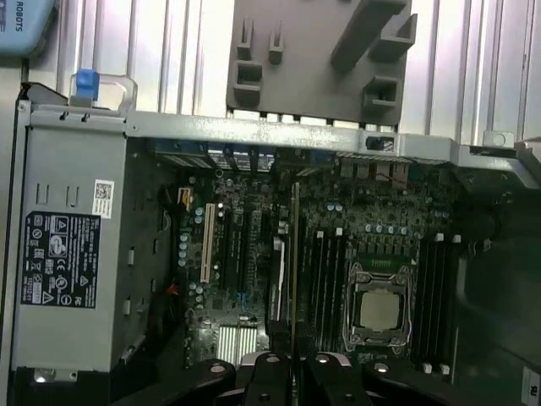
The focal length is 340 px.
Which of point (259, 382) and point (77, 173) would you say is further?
point (77, 173)

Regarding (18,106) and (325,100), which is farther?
(325,100)

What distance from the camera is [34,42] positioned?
353 mm

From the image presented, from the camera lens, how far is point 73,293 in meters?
0.227

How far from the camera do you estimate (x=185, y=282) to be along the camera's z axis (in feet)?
1.209

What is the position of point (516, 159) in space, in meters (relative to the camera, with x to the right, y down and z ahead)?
(0.187, -0.037, 0.250)

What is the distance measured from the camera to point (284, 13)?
1.267 ft

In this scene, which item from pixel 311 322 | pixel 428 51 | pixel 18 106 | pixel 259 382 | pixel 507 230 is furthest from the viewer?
pixel 428 51

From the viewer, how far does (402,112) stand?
0.401 meters

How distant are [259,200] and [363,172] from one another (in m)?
0.118

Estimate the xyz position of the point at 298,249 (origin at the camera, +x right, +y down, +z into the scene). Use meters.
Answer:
(0.033, 0.045, 0.370)

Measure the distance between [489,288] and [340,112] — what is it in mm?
247

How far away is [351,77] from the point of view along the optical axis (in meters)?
0.393

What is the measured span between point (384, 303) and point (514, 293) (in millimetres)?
124

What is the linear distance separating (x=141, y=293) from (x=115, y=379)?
70 millimetres

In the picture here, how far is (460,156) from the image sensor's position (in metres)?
0.248

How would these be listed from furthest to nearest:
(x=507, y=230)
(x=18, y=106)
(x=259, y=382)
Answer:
(x=507, y=230) > (x=18, y=106) > (x=259, y=382)

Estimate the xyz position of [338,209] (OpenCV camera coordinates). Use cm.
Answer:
(7.7, 0.2, 37.2)

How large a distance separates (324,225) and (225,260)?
11.7 centimetres

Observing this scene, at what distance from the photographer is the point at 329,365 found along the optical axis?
0.362 feet

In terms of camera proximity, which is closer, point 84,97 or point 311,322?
point 84,97

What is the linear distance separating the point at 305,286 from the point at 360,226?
93mm

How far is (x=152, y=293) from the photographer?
1.035 ft
